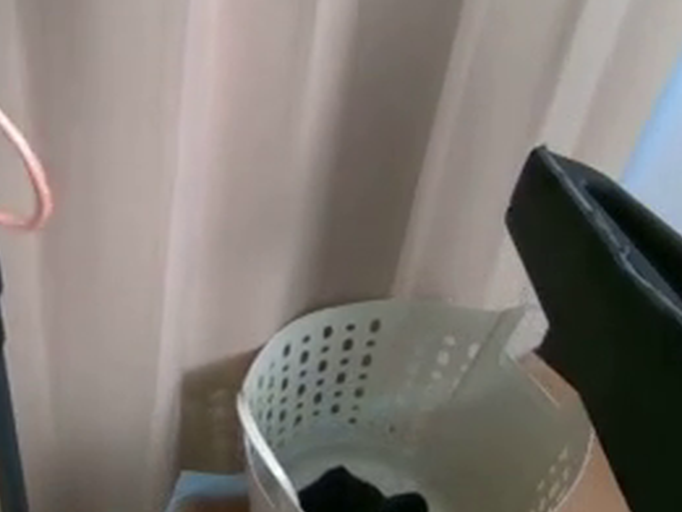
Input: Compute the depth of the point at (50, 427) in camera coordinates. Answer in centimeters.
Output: 105.8 centimeters
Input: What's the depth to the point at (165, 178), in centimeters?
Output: 79.8 centimeters
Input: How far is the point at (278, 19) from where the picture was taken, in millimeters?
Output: 804 millimeters
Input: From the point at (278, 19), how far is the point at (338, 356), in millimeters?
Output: 598 millimeters
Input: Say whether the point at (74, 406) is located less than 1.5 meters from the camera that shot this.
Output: Yes
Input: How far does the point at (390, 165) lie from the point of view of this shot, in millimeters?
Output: 1050 millimeters
